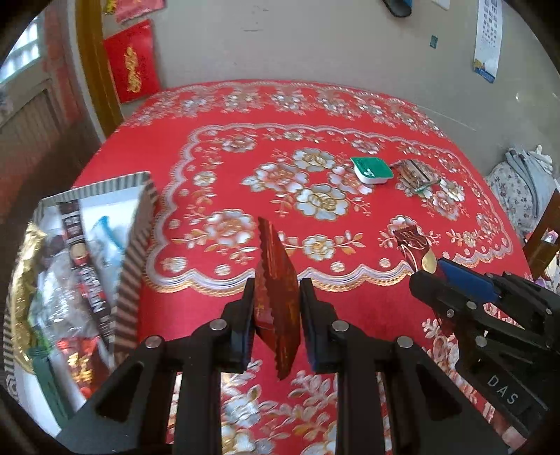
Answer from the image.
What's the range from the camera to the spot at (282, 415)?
Approximately 11.5 cm.
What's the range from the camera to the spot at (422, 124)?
Approximately 42.5 cm.
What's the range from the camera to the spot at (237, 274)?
Approximately 18.0 cm.
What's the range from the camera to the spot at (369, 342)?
Approximately 6.7 cm.
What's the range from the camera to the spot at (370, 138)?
Approximately 33.2 cm.
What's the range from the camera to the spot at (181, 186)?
Approximately 23.7 cm.
